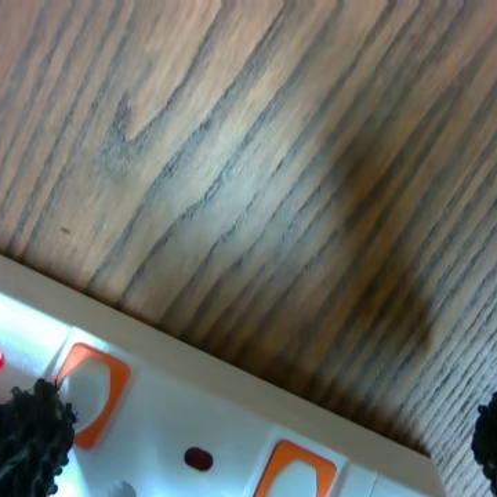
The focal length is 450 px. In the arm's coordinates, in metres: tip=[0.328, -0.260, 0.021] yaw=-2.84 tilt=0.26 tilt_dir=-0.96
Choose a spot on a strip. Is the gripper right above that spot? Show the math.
Strip: at (164, 416)
Spot straight below the gripper: (291, 355)
Offset right in the picture ≈ -0.028 m
Offset up in the picture ≈ -0.007 m
Picture right, in the arm's axes = (cos(yaw), sin(yaw)) = (cos(-2.84), sin(-2.84)) = (-0.955, -0.297)
Picture up, in the arm's axes = (-sin(yaw), cos(yaw)) = (0.297, -0.955)
Move = offset right × picture right + offset up × picture up = -0.028 × (-0.955, -0.297) + (-0.007) × (0.297, -0.955) = (0.025, 0.015) m
Target = tip + move = (0.328, -0.260) + (0.025, 0.015) = (0.353, -0.245) m
Distance to move = √(0.025² + 0.015²) = 0.029 m
Lined up (within 0.02 m)? 0.029 ≥ 0.02, so no
